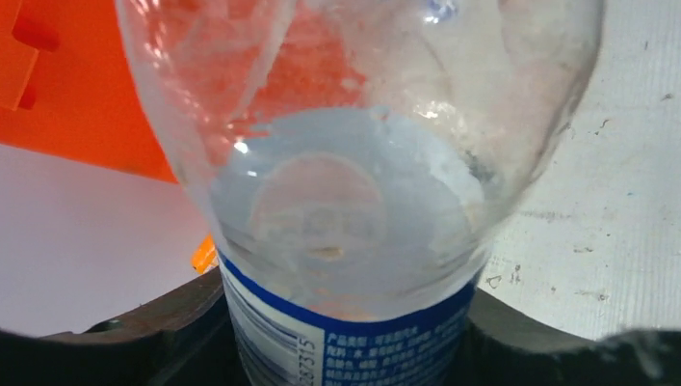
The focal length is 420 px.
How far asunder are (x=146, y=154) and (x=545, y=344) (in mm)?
515

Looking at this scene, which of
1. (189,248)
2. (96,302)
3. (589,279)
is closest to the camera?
(589,279)

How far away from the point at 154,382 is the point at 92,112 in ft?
1.465

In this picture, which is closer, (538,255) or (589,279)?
(589,279)

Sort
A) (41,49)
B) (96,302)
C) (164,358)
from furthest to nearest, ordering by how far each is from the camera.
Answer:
(96,302), (41,49), (164,358)

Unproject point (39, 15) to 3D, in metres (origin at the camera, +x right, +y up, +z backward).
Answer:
(-0.241, 0.142, -0.342)

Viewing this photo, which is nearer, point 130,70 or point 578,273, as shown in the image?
point 578,273

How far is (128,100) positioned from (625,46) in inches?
18.15

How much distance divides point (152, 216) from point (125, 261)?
8.3cm

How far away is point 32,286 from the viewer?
615 mm

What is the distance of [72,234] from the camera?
64.6 cm

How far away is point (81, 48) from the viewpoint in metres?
0.375

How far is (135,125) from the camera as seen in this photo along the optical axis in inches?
18.15

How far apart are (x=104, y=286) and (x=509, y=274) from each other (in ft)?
2.035

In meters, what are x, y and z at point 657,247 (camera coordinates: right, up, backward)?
(0.222, -0.038, -0.281)

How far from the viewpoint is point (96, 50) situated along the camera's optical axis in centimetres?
38.0

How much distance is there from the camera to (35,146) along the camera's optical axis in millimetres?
449

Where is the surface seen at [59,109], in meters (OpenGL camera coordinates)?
(-0.276, 0.082, -0.418)

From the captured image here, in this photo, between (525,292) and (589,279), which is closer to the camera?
(589,279)

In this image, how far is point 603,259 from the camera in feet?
0.997

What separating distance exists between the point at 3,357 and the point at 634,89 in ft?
1.299

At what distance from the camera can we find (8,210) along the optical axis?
59.6 centimetres

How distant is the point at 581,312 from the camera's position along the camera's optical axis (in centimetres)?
30.5
